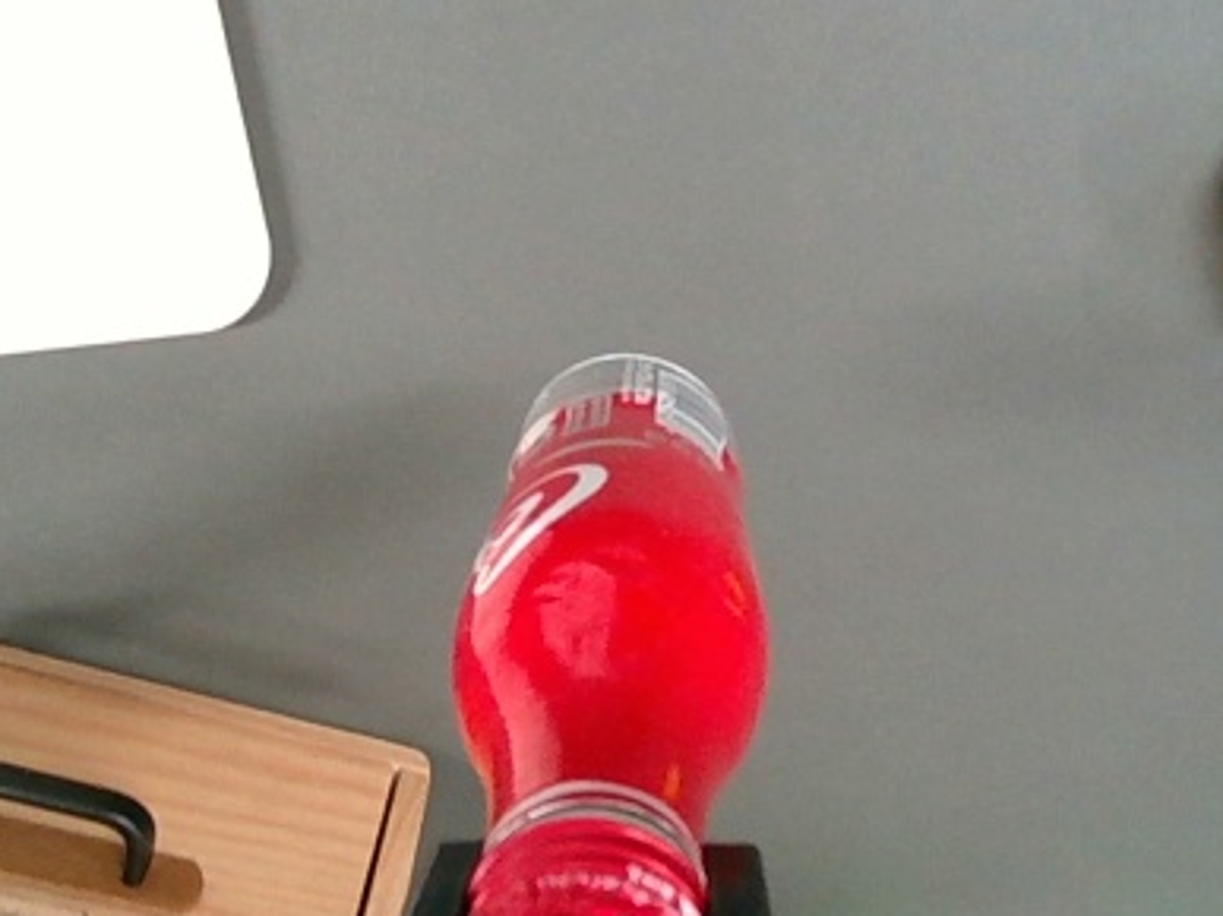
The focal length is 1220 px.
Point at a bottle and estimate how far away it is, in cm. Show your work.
Location: (611, 645)
Endpoints: (462, 723), (753, 723)
Span in the image = 753 - 462 = 291 px
True span: about 4.4 cm
Depth = focal length * true span / span in the image = 1220 * 4.4 / 291 = 18.4 cm
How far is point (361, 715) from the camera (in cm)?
58.1
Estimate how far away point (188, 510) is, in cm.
53.3
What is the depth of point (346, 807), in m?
0.530
